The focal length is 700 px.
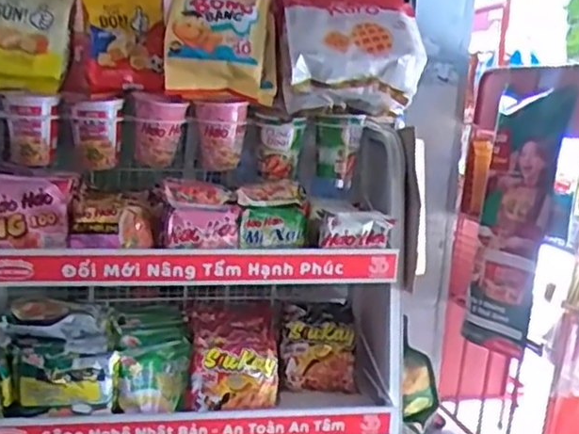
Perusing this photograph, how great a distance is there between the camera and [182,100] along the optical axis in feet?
4.155

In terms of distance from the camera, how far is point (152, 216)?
1.173 m

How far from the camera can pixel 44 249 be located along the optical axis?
1.091 metres

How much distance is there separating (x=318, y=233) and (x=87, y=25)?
0.566 metres

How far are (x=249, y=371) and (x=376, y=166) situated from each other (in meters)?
0.509

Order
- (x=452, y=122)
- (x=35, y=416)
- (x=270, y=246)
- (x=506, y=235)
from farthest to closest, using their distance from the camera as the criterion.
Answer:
(x=452, y=122)
(x=506, y=235)
(x=270, y=246)
(x=35, y=416)

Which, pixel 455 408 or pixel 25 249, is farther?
pixel 455 408

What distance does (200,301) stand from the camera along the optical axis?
1417 mm

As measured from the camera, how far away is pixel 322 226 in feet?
3.891

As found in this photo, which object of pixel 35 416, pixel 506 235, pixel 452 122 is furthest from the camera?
pixel 452 122

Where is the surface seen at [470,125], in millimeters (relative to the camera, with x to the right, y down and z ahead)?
(707, -356, 2813)

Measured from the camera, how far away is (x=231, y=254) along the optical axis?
115.9 centimetres

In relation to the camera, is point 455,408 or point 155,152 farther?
point 455,408

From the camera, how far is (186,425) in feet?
3.698

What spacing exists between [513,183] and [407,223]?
1.200 m

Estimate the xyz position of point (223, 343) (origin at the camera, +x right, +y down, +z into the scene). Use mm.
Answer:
(-113, 216, 1191)

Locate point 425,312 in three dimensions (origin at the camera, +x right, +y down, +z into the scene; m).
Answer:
(0.502, 0.353, 2.615)

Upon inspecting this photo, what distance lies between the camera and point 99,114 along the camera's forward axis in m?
1.240

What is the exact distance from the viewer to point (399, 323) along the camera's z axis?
4.123ft

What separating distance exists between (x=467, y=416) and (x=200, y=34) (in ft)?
6.522

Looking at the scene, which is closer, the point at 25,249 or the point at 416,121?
the point at 25,249

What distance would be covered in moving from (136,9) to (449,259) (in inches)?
69.86

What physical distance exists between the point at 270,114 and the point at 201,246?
312 mm
